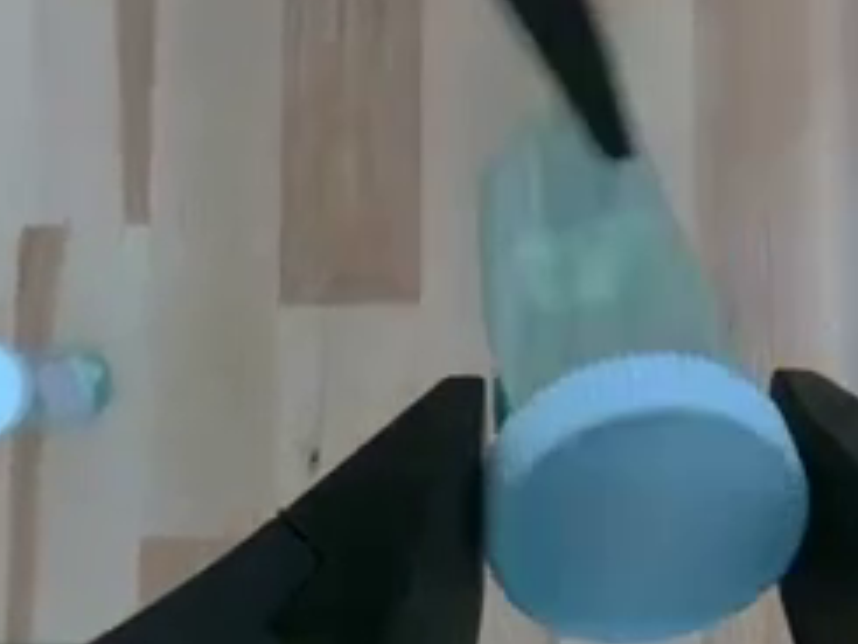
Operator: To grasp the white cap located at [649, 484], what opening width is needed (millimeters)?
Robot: 25 mm wide.
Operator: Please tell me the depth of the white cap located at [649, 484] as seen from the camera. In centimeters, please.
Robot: Maybe 8.8 cm.
